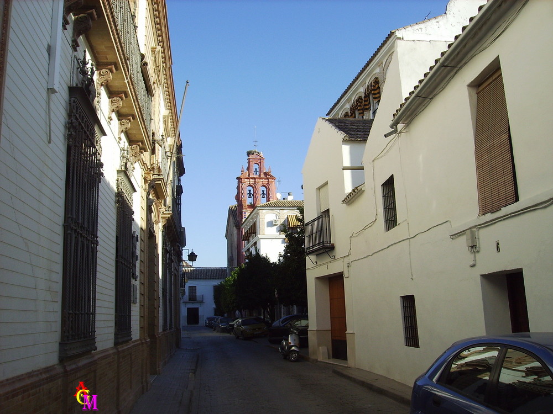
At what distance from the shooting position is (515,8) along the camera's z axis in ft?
23.8

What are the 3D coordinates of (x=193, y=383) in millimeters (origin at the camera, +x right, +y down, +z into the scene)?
(-2158, 4582, 14164)

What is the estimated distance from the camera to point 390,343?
12.6m

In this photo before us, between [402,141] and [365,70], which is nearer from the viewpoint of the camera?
[402,141]

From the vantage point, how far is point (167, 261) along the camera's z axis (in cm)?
2294

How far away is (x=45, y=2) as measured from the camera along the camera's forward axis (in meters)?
5.60

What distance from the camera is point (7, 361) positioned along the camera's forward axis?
14.4ft

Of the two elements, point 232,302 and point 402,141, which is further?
point 232,302

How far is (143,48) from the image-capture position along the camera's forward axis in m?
14.8

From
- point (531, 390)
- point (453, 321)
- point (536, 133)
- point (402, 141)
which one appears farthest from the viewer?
point (402, 141)

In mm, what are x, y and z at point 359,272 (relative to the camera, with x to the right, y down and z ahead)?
(2285, 1826, 15094)

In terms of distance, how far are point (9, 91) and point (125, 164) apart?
6.07 meters

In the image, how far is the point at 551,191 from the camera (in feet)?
21.0

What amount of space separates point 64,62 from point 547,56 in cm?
574

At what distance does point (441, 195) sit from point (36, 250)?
6818 millimetres

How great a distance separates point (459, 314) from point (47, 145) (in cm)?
676

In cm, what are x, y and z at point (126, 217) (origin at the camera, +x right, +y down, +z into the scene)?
(-298, 21, 1088)

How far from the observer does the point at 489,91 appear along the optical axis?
327 inches

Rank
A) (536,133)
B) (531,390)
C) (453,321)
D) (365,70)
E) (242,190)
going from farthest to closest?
(242,190)
(365,70)
(453,321)
(536,133)
(531,390)

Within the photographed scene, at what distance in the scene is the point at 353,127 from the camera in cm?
1752

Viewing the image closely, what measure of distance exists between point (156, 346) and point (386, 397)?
749cm

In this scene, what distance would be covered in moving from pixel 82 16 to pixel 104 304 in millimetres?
4327

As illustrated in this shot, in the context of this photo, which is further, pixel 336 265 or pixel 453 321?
pixel 336 265
